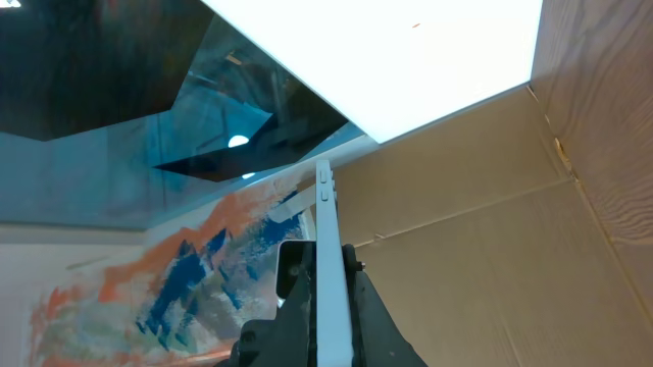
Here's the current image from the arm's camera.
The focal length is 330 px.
camera-to-spot at (21, 253) minus camera-to-spot at (552, 220) (cm)? No need to be exact. Don't use digits.
forty centimetres

Say whether the spot at (54, 49) is located less than 20 centimetres from the camera that shot this. Answer yes or no.
no

From the camera, how far is the spot at (162, 226) (cm)? No need to be exact. Don't use digits.
one hundred thirteen centimetres

Given the spot at (497, 83) and the spot at (619, 18), return the one farther from the camera.
the spot at (497, 83)

Please compute the straight-line distance between the spot at (54, 49) and the spot at (552, 220). Answer in cm. No need to be exact. Don't use digits.
eighty-four centimetres

Tell me the distance between the spot at (497, 83) and the spot at (162, 226). Answer in cm. No need to be exact. Don't use digits.
one hundred eight centimetres

Depth reading at the spot at (592, 64) (cm)? No need to be exact. Don't use digits.
thirty-nine centimetres

